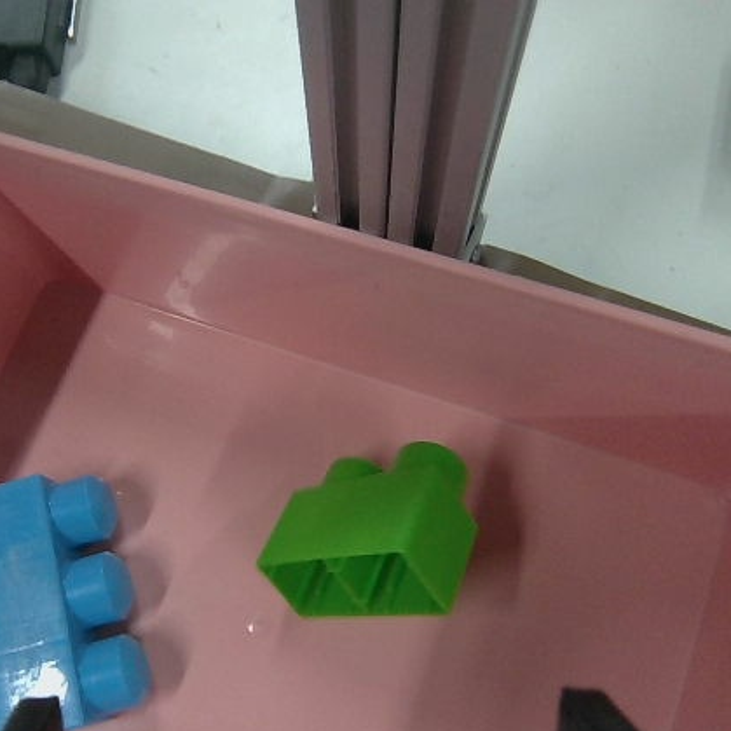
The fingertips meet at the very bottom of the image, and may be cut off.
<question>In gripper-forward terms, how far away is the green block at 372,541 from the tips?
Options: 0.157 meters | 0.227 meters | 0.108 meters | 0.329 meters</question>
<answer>0.108 meters</answer>
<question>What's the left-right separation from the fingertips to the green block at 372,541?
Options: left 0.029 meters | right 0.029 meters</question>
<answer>right 0.029 meters</answer>
